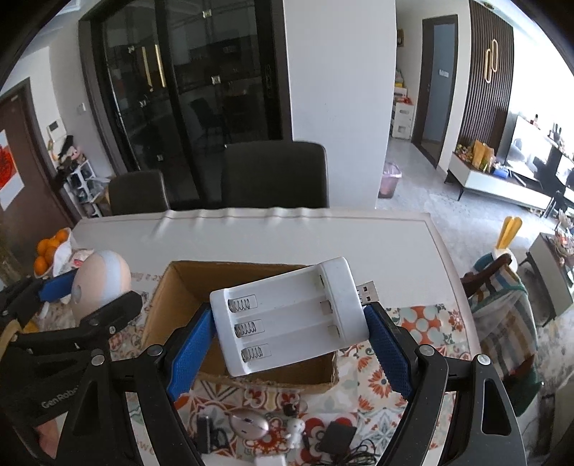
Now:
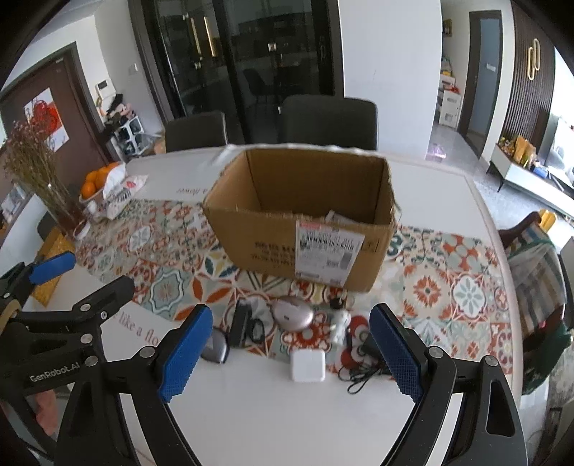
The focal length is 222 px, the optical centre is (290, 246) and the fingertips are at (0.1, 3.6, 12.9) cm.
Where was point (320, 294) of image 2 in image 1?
[273, 401]
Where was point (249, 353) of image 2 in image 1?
[218, 455]
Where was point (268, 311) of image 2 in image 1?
[227, 421]
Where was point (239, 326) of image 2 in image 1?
[204, 436]
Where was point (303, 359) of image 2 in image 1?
[265, 464]
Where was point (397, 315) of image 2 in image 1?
[352, 411]
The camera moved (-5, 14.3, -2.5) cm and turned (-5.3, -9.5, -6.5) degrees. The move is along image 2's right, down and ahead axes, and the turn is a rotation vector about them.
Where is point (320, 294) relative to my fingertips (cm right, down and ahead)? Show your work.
In image 1: (273, 401)
Lens distortion: too large to triangulate
Estimated depth ≈ 34.0 cm
Right of the camera ≈ 4.7 cm
Down from the camera ≈ 7.5 cm
From the fingertips = (right, down, depth) - fingertips = (4.7, 7.5, 34.0) - (0.1, 3.6, 12.9) = (4.6, 3.9, 21.1) cm
Would the fingertips close on that exact spot? no
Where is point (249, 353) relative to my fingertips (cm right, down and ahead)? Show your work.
In image 1: (218, 455)
Lens distortion: too large to triangulate
Estimated depth ≈ 29.3 cm
Right of the camera ≈ -5.9 cm
Down from the camera ≈ 15.5 cm
From the fingertips = (right, down, depth) - fingertips = (-5.9, 15.5, 29.3) - (0.1, 3.6, 12.9) = (-6.0, 11.9, 16.4) cm
Would the fingertips close on that exact spot? no
